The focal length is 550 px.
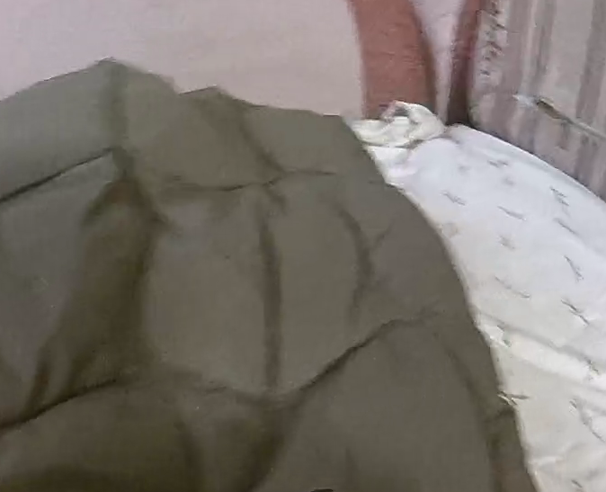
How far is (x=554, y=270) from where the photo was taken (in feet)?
1.252

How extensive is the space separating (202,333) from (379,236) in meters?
0.092

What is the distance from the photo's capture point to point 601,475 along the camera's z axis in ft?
0.775

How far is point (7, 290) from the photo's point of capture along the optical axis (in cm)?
14.9

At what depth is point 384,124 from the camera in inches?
22.08

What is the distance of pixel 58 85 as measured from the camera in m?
0.237

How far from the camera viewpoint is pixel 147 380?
14.2cm

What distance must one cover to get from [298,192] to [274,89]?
336 mm

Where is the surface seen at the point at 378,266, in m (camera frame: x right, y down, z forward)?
(0.028, 0.007, 0.203)

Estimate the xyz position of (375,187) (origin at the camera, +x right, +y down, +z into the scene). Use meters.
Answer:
(0.033, -0.027, 0.250)

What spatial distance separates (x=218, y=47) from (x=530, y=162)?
1.048 feet

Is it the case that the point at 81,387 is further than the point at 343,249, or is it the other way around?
the point at 343,249

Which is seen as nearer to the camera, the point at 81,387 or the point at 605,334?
the point at 81,387

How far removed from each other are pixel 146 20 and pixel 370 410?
0.452 meters

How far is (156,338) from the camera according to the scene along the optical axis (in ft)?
0.498

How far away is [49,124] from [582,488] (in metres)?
0.297

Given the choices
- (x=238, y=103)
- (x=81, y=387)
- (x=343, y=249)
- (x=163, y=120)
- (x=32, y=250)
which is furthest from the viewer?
(x=238, y=103)

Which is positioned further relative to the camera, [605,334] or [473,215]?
[473,215]

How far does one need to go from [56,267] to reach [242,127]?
12.7 cm

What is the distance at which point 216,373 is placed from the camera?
14.9cm

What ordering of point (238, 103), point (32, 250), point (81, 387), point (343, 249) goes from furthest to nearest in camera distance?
point (238, 103), point (343, 249), point (32, 250), point (81, 387)

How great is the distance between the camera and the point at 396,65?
1.912 feet

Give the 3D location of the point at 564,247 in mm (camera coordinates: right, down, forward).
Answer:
(212, -8, 410)
